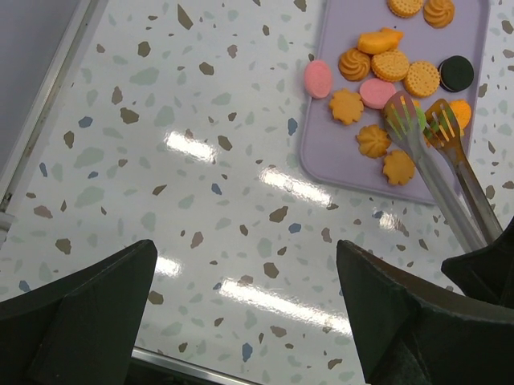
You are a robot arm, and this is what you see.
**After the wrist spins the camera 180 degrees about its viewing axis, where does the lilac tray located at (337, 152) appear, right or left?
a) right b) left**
b

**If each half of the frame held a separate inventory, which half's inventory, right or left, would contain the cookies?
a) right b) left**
a

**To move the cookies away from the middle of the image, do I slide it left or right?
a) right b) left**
a

